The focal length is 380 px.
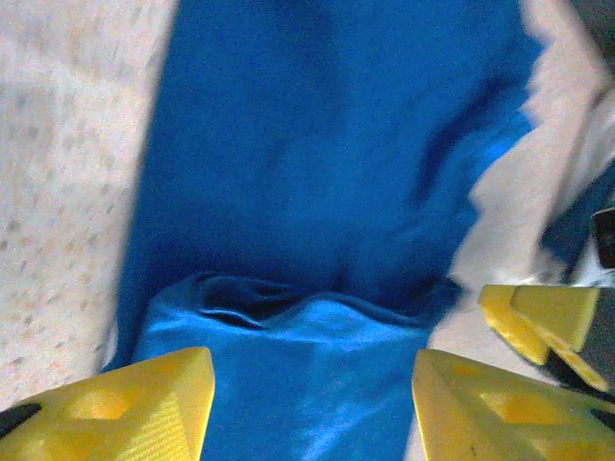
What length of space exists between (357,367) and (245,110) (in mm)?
163

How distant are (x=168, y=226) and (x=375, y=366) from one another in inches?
6.30

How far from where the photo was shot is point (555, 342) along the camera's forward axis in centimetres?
19.9

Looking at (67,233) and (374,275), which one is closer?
(67,233)

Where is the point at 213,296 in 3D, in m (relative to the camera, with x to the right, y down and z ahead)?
(-0.040, 0.029, 0.161)

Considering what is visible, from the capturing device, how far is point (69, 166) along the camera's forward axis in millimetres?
128

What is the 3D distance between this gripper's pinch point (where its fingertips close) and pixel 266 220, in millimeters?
95

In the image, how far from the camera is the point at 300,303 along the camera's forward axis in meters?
0.188

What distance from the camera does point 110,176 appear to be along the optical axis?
5.37 inches

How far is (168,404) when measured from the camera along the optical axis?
0.218 ft

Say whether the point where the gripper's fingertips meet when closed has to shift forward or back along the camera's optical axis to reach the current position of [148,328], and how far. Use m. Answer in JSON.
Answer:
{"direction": "forward", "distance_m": 0.057}

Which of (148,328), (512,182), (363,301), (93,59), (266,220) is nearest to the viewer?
(93,59)

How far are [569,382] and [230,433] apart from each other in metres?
0.216

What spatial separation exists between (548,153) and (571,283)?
13.8cm

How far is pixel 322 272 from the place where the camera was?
205 millimetres

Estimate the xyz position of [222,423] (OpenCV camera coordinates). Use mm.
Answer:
(-41, 93, 179)

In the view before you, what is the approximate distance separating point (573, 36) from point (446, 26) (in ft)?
0.692

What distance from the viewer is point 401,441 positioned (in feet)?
0.901

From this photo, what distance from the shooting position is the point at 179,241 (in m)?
0.156

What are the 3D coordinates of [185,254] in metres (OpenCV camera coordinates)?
(-0.052, 0.011, 0.159)

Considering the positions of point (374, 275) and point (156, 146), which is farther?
point (374, 275)

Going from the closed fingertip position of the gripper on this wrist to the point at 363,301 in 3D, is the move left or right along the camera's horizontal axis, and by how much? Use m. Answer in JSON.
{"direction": "right", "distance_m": 0.031}

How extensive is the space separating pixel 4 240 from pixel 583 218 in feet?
1.558

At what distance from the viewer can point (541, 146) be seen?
1.180 feet

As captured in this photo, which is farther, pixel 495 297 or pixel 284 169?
pixel 495 297

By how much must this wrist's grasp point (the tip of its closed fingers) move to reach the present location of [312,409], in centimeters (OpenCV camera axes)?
(0.2, 6.8, 11.8)

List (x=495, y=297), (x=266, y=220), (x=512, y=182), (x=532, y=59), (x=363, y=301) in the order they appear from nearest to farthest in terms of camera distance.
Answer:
(x=266, y=220) < (x=363, y=301) < (x=495, y=297) < (x=532, y=59) < (x=512, y=182)
